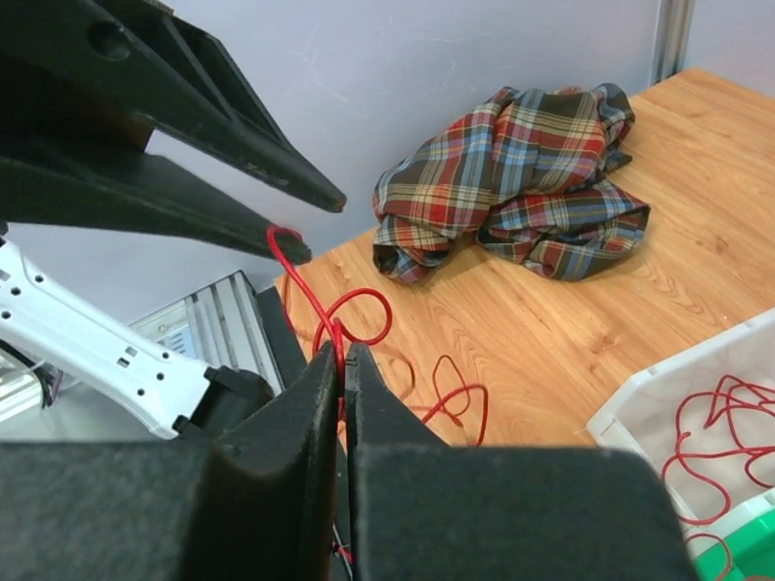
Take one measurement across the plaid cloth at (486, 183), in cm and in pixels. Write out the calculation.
Actual size: about 27.3 cm
Edge pixels: (376, 186), (607, 181)
Size in the image = sqrt((607 - 376)^2 + (186 - 181)^2) = 231 px
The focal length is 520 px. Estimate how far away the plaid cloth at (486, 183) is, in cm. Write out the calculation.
Distance = focal length * actual size / size in the image = 520 * 27.3 / 231 = 61.5 cm
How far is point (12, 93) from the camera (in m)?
0.132
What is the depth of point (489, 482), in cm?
3.2
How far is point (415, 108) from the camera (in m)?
0.698
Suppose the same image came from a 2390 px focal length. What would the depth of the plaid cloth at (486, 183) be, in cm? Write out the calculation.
Distance = focal length * actual size / size in the image = 2390 * 27.3 / 231 = 282.5 cm
